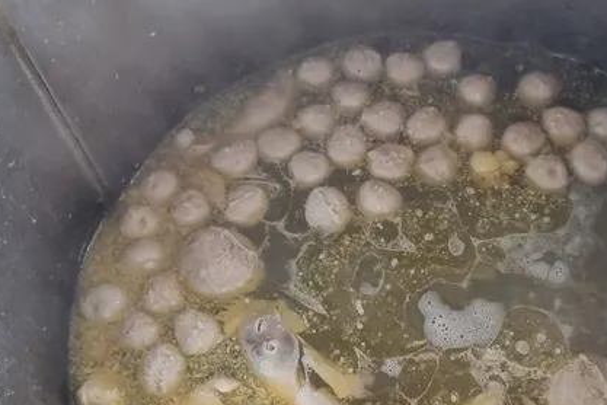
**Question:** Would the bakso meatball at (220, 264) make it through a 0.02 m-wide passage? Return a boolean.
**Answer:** False

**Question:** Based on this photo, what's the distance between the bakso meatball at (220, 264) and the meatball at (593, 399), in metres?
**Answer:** ~0.261 m

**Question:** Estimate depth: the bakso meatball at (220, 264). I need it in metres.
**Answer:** ~0.992 m

